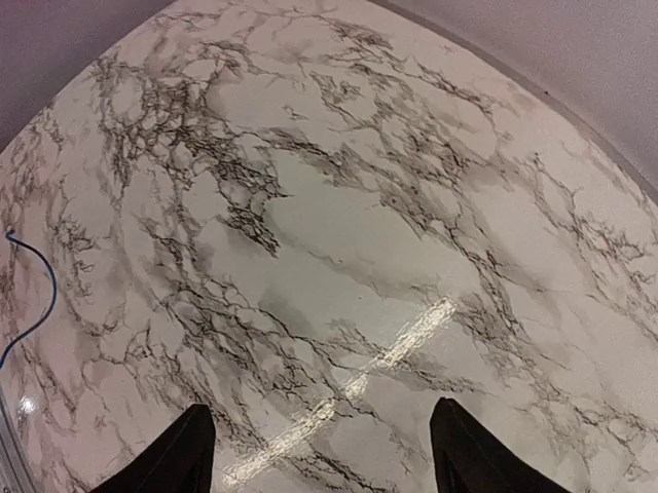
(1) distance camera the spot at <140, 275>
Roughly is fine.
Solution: 31 cm
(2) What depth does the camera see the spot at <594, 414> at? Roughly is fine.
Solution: 20 cm
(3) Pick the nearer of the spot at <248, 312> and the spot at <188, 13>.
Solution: the spot at <248, 312>
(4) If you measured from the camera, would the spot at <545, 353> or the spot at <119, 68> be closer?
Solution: the spot at <545, 353>
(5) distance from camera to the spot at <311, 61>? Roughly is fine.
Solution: 38 cm
